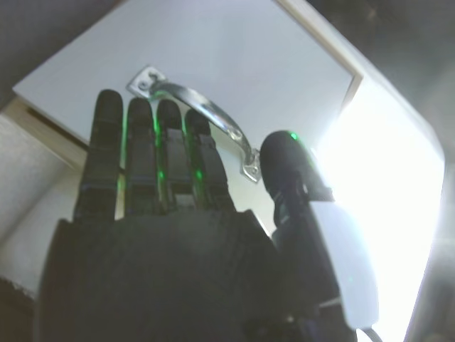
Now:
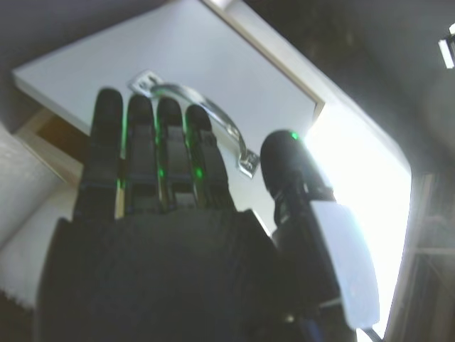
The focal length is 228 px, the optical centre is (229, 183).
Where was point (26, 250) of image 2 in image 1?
[32, 239]
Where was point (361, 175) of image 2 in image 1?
[392, 164]
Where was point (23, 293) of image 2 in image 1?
[30, 284]
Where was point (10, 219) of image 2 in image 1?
[12, 207]
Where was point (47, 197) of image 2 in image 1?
[52, 182]
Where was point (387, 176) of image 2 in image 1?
[420, 165]
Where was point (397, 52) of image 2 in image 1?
[441, 24]
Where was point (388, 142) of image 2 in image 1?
[423, 128]
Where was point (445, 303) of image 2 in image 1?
out of view
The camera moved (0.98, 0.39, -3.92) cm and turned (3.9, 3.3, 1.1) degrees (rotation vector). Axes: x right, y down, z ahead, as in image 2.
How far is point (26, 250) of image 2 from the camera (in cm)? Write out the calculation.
Same point in image 1: (32, 239)
Lens distortion: too large to triangulate
Estimated depth ≈ 32.7 cm
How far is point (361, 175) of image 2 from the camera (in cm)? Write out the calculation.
Same point in image 1: (392, 164)
Lens distortion: too large to triangulate
Estimated depth ≈ 60.1 cm
